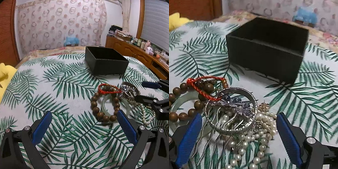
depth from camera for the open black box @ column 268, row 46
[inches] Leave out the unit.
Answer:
6.9
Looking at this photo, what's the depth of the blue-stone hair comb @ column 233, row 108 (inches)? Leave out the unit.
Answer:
5.8
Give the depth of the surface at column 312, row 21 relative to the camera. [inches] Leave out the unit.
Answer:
62.9
